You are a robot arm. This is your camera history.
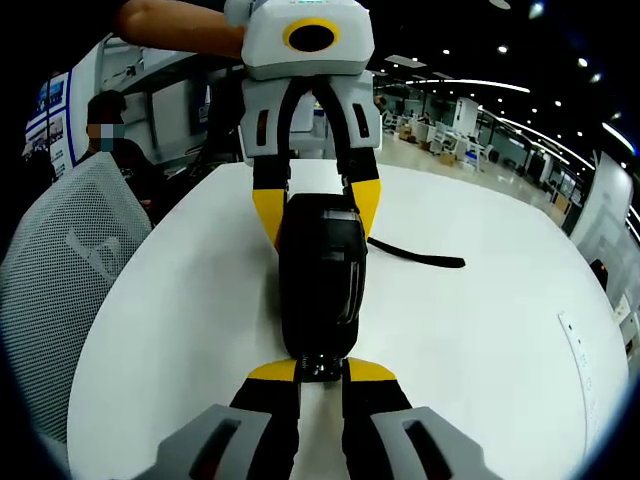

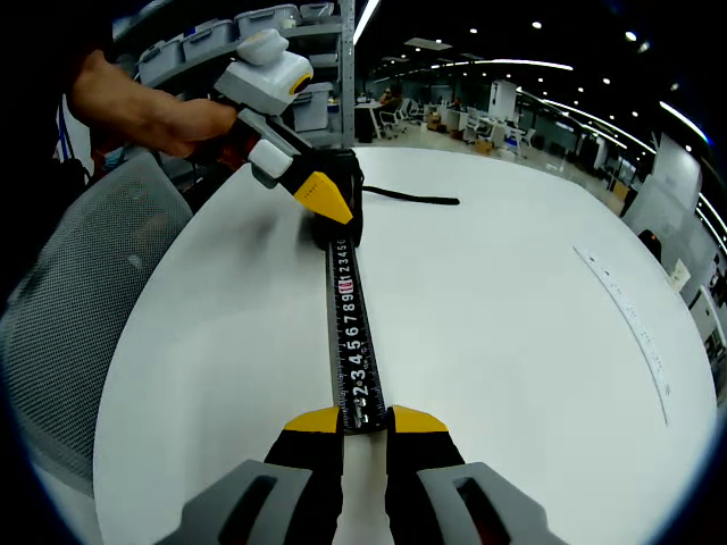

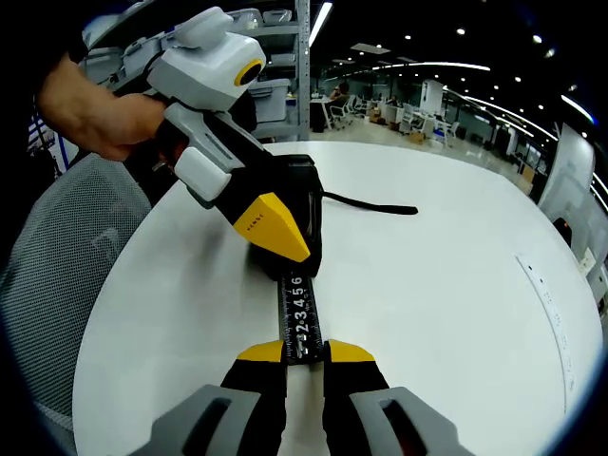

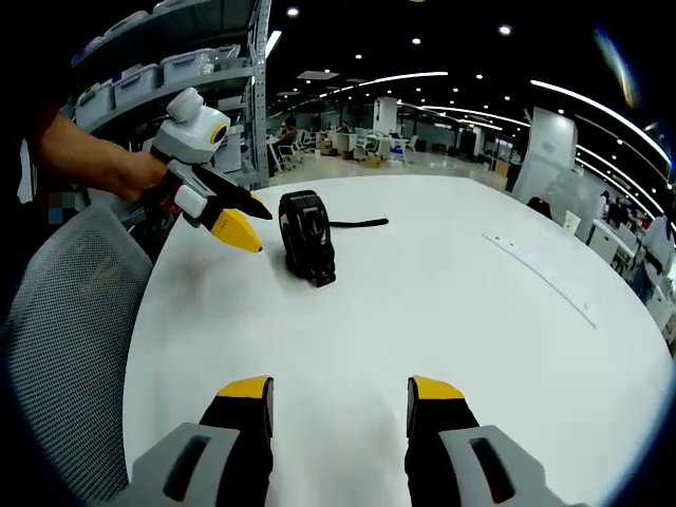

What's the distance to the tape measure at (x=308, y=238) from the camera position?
~232 millimeters
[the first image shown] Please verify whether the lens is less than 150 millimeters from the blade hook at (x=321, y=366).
yes
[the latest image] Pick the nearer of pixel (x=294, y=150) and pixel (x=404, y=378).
pixel (x=404, y=378)
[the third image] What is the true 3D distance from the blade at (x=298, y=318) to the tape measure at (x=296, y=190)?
~84 millimeters
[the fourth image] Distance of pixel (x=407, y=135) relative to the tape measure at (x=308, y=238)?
~5911 millimeters
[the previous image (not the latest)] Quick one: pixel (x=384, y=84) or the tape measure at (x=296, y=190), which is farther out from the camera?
pixel (x=384, y=84)
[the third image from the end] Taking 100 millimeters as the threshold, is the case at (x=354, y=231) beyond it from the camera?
yes
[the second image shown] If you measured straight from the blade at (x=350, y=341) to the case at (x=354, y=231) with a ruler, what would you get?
~113 millimeters
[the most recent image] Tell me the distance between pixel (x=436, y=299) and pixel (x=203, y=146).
~299 millimeters
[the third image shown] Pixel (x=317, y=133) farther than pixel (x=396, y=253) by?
~3210 millimeters
